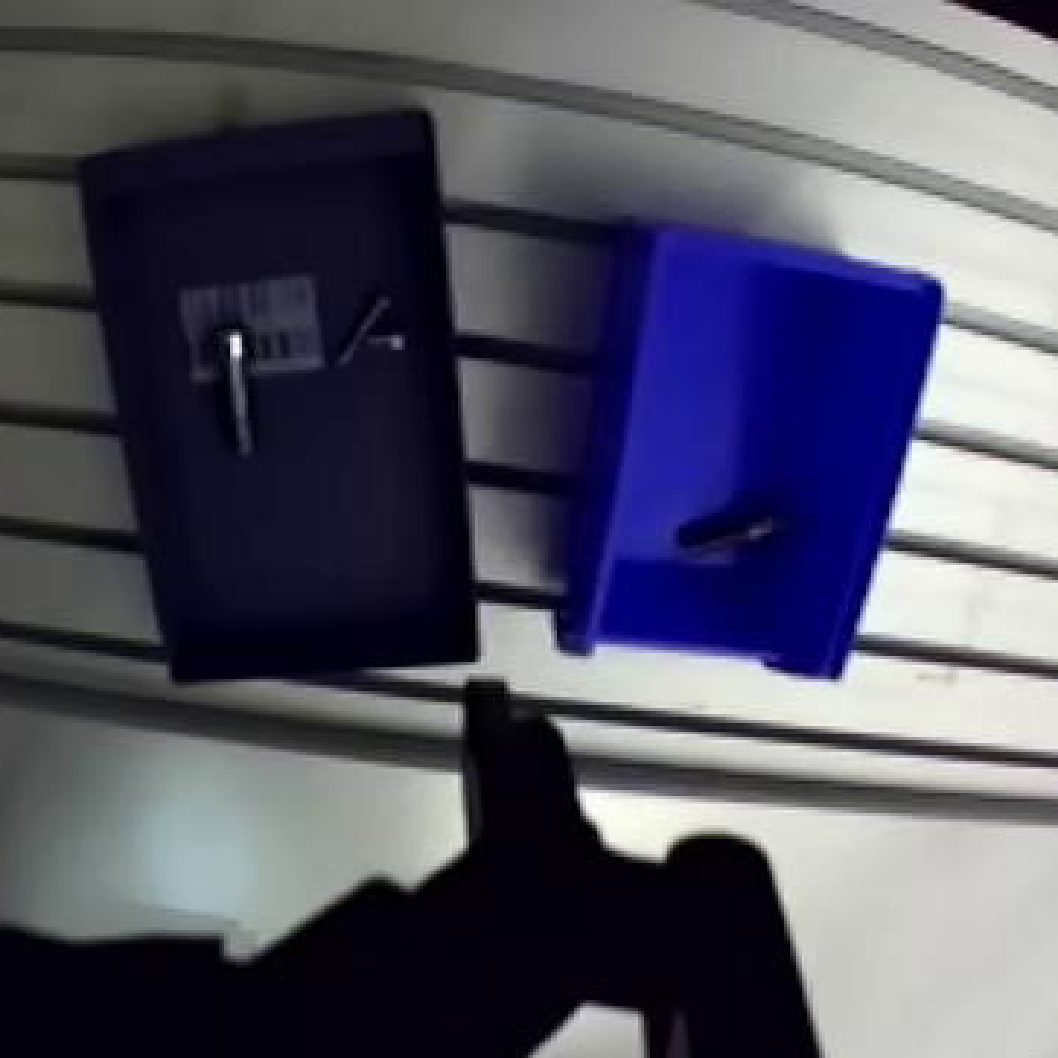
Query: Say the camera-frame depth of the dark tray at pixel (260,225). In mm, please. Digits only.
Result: 393
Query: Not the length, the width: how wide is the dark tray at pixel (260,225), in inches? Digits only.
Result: 4.9
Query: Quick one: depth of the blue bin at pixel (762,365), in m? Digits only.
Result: 0.413
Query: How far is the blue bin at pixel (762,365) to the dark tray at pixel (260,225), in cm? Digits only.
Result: 19.8
